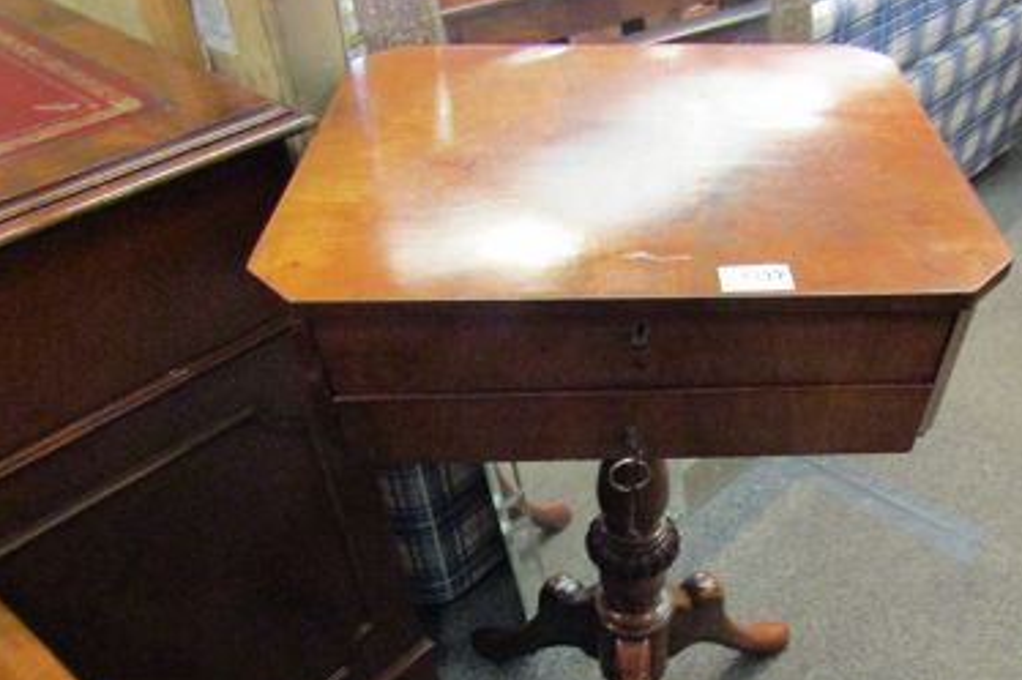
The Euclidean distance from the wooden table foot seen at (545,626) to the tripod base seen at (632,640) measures 179 millimeters.
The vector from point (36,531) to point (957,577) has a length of 1045 millimeters.
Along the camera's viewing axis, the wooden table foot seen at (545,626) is 1205 millimeters out.
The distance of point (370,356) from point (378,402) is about 39 millimeters.
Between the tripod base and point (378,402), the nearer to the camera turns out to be point (378,402).
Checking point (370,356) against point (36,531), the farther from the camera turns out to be point (36,531).
